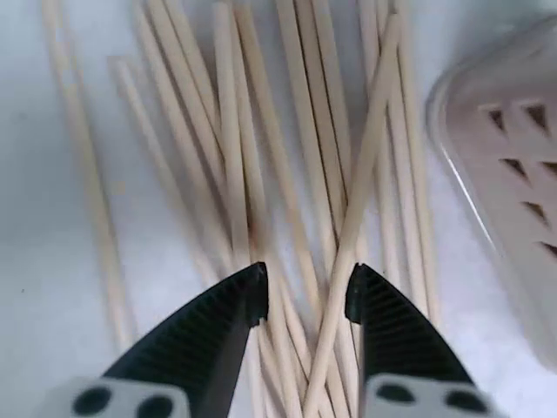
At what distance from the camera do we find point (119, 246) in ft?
0.50

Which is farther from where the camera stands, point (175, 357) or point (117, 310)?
point (117, 310)

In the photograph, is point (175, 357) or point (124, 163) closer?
point (175, 357)

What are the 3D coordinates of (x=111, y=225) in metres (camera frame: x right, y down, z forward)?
(-0.061, 0.009, 0.150)

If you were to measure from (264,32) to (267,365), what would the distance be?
13.2cm

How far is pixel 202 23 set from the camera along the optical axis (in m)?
0.14

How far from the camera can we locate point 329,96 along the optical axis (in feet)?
0.51

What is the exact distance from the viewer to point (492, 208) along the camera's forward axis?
0.531 feet

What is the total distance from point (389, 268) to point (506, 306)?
0.211ft

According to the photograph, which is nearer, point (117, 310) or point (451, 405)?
point (451, 405)

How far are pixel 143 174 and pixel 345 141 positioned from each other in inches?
3.13

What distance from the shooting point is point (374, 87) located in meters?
0.15

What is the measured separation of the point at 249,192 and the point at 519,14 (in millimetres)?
133

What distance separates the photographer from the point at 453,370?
0.269 ft

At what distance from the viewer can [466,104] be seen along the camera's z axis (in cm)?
14.4

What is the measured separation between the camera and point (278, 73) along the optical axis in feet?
0.49

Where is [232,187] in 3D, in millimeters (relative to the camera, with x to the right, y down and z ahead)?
(-16, -6, 154)

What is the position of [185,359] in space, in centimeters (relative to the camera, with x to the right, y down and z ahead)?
(-1.9, 3.4, 8.6)

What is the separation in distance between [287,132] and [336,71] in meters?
0.03

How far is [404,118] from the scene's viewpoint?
16.0 centimetres

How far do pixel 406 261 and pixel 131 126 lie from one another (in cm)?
12.5
